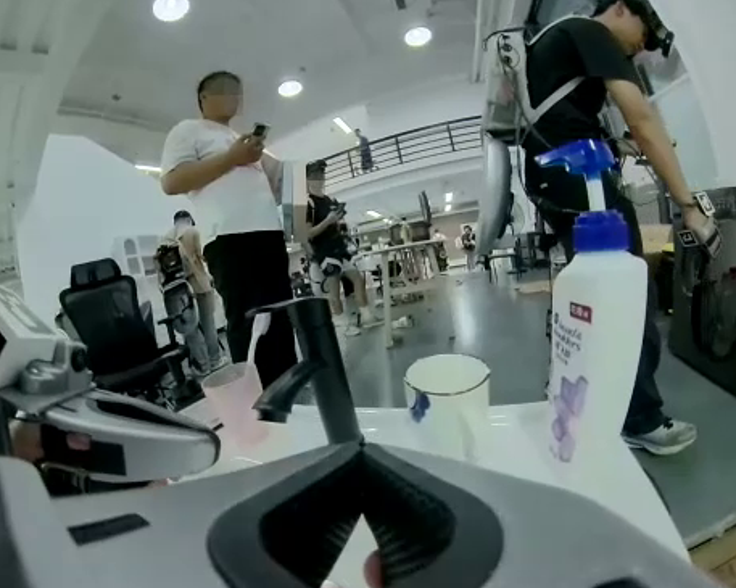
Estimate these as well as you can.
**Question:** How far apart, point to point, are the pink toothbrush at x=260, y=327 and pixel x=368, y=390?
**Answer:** 109.6 cm

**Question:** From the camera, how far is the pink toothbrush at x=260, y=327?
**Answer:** 29.0 cm

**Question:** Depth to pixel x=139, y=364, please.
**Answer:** 97.8 cm

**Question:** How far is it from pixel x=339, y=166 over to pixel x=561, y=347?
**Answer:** 678.0 cm

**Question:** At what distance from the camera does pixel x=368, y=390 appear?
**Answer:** 126.1 cm

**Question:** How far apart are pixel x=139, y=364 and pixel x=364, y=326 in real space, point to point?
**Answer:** 195.3 cm

